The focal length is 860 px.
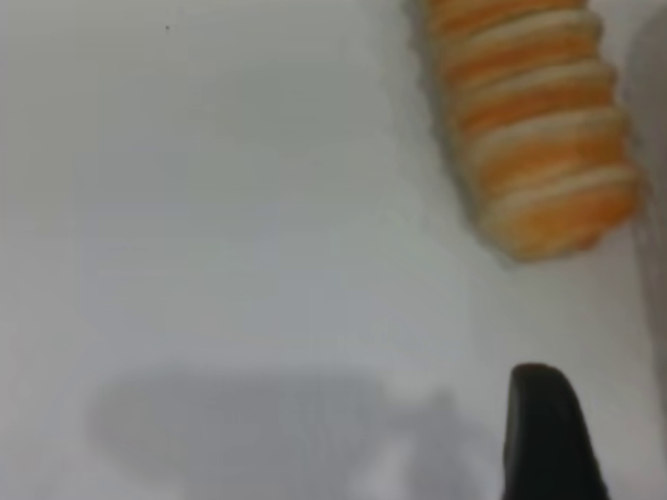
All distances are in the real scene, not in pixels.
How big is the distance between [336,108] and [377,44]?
0.031 meters

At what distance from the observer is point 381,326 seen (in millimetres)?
307

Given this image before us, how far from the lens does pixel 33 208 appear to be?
0.308m

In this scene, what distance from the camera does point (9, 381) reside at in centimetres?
29.4

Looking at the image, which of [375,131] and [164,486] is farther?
[375,131]

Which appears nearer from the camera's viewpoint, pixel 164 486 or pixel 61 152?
pixel 164 486

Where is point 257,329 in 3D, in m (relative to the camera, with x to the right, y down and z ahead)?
(-0.027, 0.028, 0.304)

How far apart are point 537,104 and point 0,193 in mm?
187

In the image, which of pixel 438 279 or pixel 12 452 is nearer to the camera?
pixel 12 452

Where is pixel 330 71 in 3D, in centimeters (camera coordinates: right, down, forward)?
(-0.1, -6.8, 32.9)

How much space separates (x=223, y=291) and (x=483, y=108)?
11.1cm

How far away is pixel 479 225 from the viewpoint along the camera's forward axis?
319 millimetres

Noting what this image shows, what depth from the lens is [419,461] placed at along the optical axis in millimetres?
297

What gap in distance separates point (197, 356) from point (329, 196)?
74 millimetres

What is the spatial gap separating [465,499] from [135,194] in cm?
15.6

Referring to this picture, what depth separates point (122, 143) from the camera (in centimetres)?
31.6

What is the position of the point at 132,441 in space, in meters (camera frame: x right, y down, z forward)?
(-0.066, 0.063, 0.292)

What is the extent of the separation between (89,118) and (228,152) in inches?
1.98

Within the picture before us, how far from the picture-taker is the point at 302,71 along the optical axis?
1.077ft

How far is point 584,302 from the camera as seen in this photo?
1.033 feet

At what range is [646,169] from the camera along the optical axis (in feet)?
1.081
